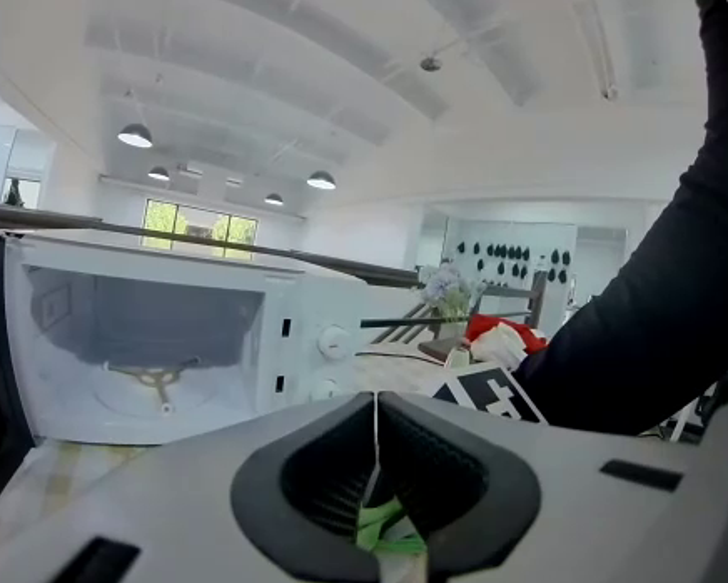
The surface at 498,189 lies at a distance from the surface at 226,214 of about 577 cm.
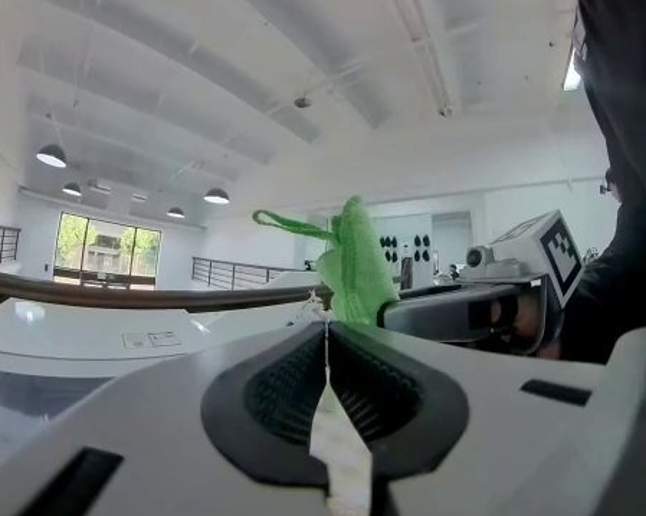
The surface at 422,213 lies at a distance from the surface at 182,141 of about 540 cm.
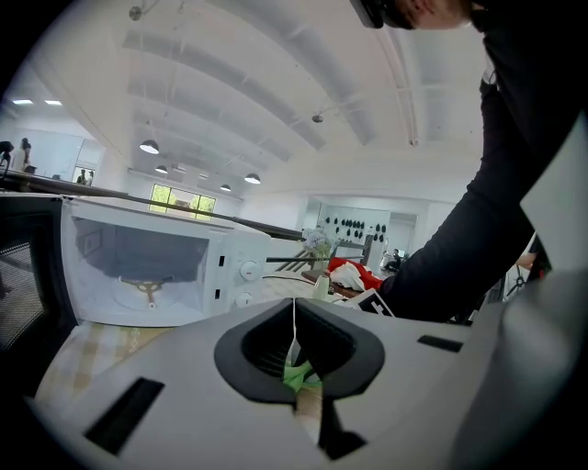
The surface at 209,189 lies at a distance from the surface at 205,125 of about 284 cm.
